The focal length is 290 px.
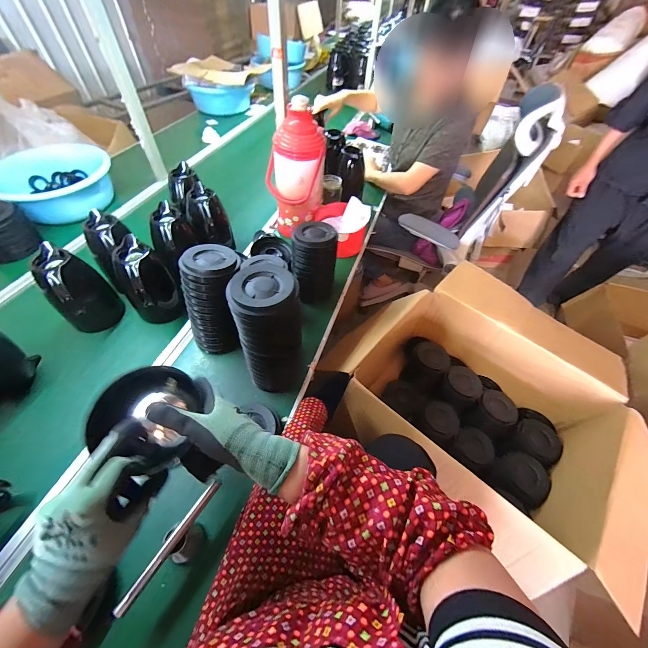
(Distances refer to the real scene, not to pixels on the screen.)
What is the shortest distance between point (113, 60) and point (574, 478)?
1.840m

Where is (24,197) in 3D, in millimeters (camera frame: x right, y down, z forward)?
(-1084, -459, 1042)

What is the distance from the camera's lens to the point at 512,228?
177.7 cm

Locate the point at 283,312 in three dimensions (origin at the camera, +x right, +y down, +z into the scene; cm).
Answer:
(-8.0, -2.2, 56.4)

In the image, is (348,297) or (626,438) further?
(348,297)

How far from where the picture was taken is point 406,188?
1.174 metres

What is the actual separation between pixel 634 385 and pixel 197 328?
4.902 ft

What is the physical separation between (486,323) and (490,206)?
0.477m

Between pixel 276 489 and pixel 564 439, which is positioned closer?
pixel 276 489

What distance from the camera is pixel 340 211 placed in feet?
3.321

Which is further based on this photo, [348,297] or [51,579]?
[348,297]

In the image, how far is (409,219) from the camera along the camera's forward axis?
1199 mm

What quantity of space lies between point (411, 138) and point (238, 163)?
78.6 cm

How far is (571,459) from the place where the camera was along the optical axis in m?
0.811

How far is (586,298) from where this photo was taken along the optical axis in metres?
1.619

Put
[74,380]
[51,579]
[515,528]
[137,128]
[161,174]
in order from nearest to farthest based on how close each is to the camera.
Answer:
[51,579], [515,528], [74,380], [137,128], [161,174]

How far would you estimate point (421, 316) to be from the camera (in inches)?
41.46

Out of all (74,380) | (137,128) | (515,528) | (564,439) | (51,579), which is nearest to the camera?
(51,579)

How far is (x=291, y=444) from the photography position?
324mm

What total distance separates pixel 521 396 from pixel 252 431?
1.051 meters

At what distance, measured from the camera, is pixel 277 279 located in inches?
20.41

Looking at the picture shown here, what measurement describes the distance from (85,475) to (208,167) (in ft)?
4.135

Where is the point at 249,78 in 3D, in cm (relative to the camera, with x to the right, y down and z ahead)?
(-42.2, -139.8, 164.1)
